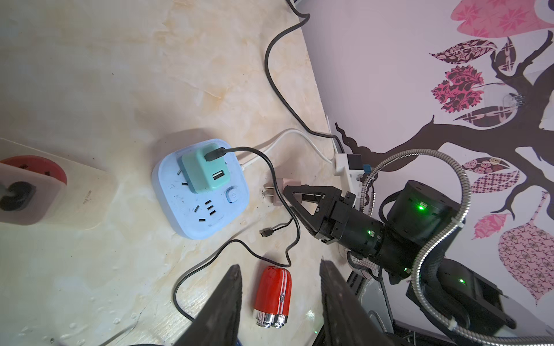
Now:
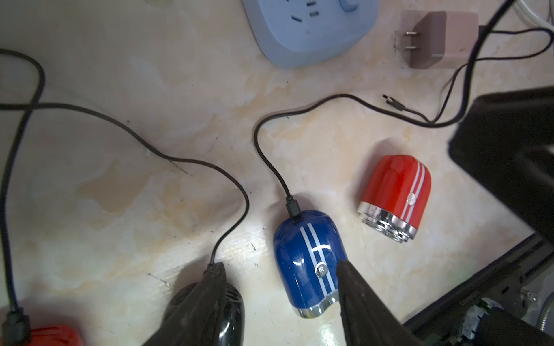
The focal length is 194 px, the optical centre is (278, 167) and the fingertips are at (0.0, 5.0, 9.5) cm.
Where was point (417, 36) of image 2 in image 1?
[273, 189]
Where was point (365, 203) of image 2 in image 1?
[256, 310]
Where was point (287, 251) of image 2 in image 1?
out of view
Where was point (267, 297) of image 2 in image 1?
out of view
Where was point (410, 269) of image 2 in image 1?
[291, 337]
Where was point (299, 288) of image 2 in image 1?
out of view
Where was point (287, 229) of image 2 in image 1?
out of view
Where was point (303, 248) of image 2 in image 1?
out of view
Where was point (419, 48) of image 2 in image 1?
[275, 195]
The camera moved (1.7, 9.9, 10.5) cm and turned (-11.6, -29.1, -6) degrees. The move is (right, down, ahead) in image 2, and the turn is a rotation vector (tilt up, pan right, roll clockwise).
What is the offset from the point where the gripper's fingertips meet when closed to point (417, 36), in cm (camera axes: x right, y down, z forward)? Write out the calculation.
In image 1: (273, 189)
Lens distortion: small, but non-square pixels can throw off triangulation
Depth ≈ 19.4 cm
Right of the camera ≈ 14.0 cm
Down from the camera ≈ -12.3 cm
Offset = (right, down, depth) − fingertips = (14.0, -12.3, 19.4) − (0.0, 5.0, 9.5) = (14.0, -17.3, 9.9) cm
Would the fingertips close on that exact spot? no
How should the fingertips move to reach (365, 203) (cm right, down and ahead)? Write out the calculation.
In image 1: (256, 310)
Lens distortion: small, but non-square pixels can throw off triangulation
Depth ≈ 17.3 cm
Right of the camera = (x − centre x) × depth ÷ focal length = (365 − 278) × 17.3 ÷ 194 = 7.8 cm
Down from the camera = (y − centre y) × depth ÷ focal length = (203 − 167) × 17.3 ÷ 194 = 3.2 cm
Offset = (right, down, depth) − fingertips = (7.8, 3.2, 17.3) − (0.0, 5.0, 9.5) = (7.8, -1.8, 7.8) cm
Would the fingertips close on that exact spot? no
